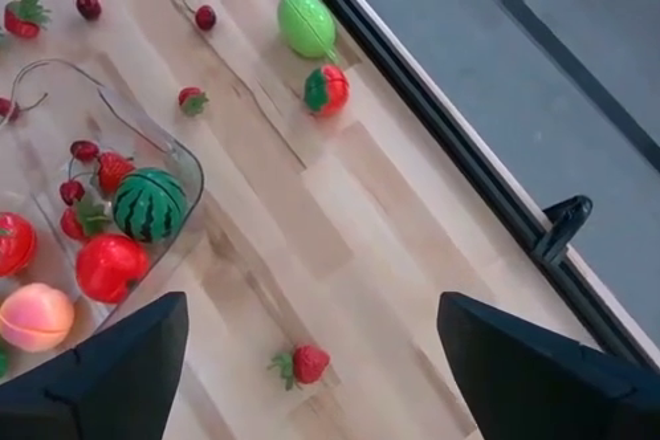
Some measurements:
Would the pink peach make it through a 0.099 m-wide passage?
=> yes
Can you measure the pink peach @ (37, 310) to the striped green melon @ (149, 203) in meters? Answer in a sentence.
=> Between the pink peach @ (37, 310) and the striped green melon @ (149, 203), the distance is 0.119 m.
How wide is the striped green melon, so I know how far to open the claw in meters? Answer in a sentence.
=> The striped green melon is roughly 0.057 m across.
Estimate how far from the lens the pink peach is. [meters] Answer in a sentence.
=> Along the camera's viewing axis, the pink peach is 0.334 m out.
